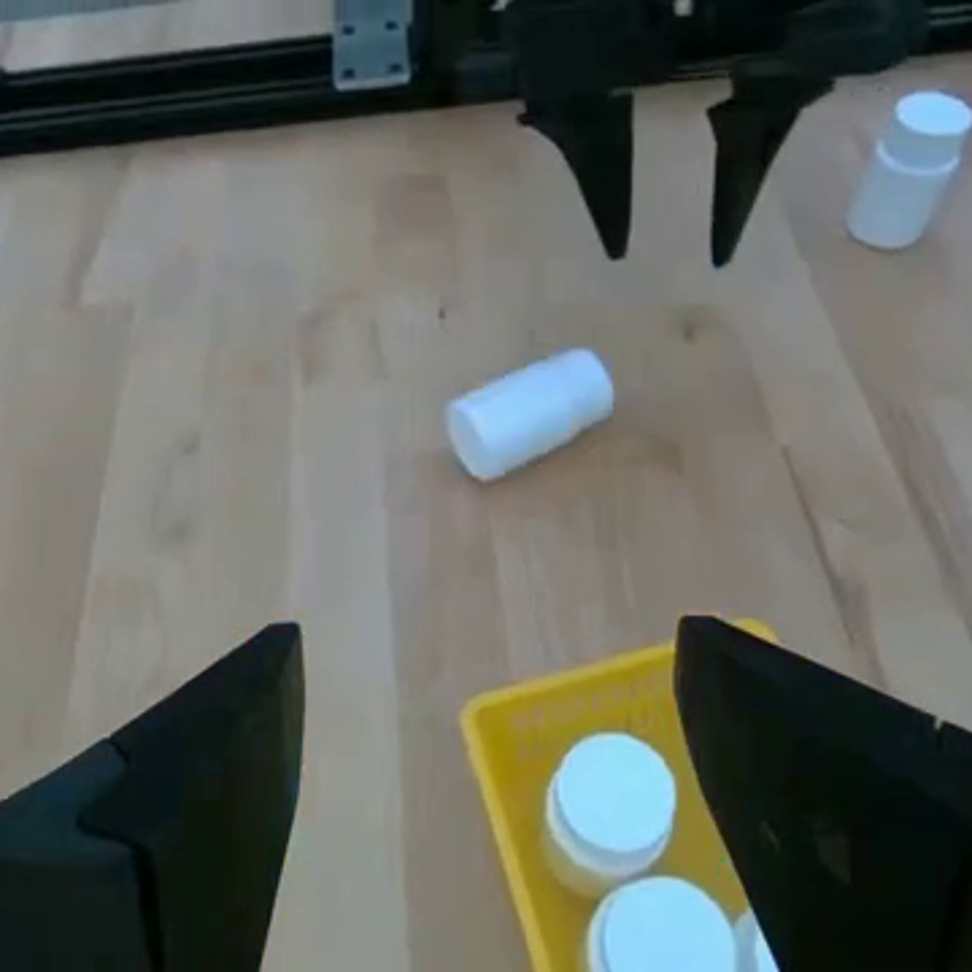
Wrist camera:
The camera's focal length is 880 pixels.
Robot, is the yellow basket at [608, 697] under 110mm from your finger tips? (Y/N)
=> N
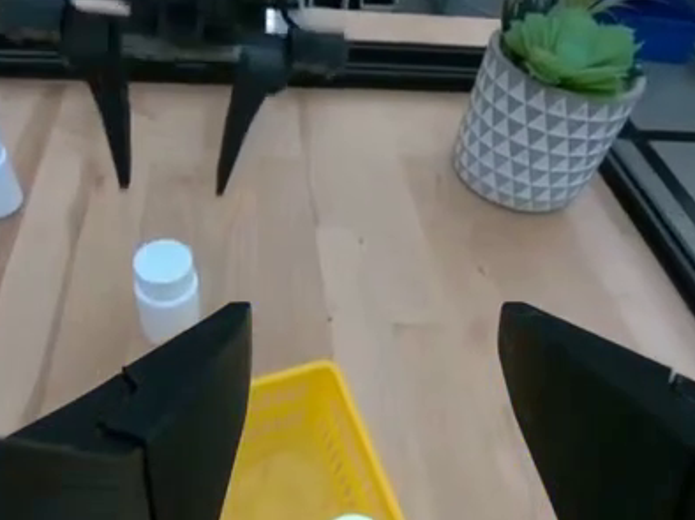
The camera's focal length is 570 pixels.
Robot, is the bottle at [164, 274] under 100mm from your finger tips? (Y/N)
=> N
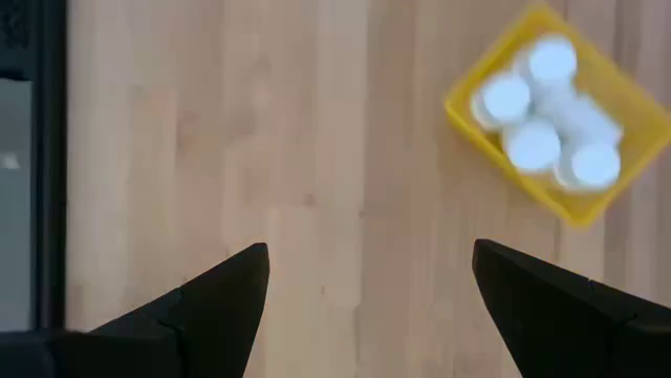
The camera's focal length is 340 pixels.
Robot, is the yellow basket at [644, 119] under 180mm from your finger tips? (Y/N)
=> N
